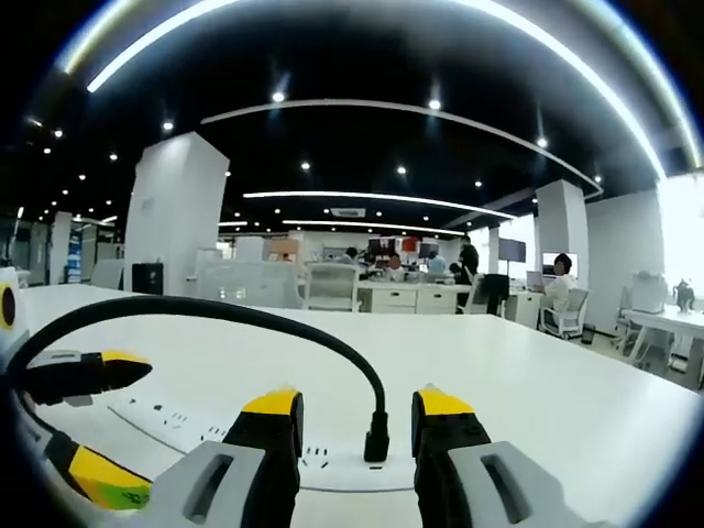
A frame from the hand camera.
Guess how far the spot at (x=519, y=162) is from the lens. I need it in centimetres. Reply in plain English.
Estimated at 277 cm.
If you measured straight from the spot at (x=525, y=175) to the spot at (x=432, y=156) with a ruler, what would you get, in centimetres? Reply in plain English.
It's about 183 cm.
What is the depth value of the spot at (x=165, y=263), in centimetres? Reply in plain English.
Around 190 cm.
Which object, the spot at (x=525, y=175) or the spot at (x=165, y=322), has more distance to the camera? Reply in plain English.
The spot at (x=525, y=175) is the farther one.
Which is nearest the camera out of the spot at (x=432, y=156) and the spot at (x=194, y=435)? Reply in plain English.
The spot at (x=194, y=435), it seems.
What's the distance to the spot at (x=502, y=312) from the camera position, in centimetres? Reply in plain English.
196 cm.
